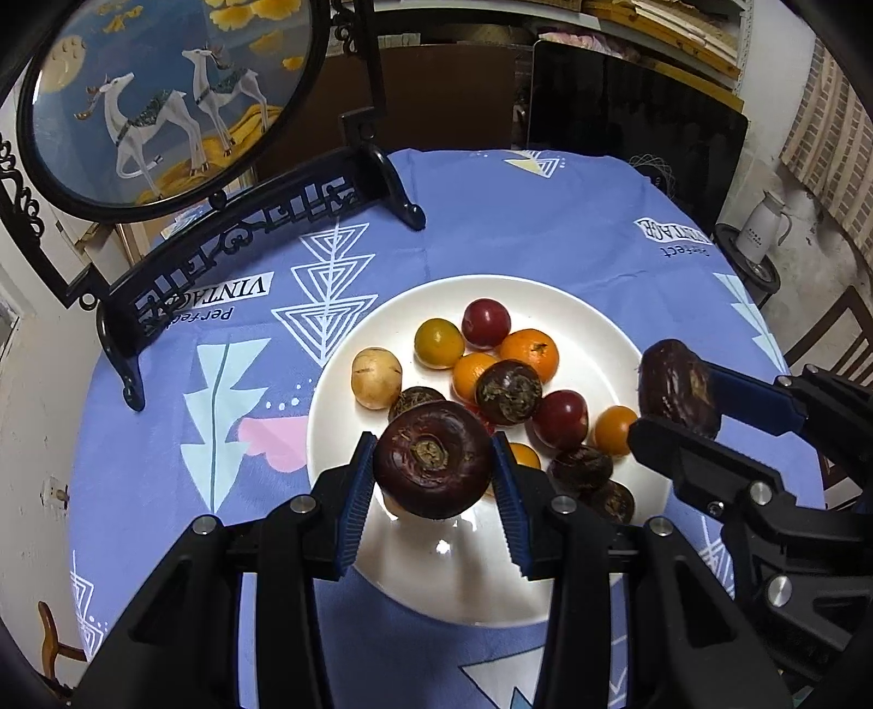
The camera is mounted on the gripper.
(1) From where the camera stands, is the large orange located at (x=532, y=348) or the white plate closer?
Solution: white plate
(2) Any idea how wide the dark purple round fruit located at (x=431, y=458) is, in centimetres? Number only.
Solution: 3.9
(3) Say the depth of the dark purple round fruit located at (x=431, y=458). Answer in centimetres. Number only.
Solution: 10.6
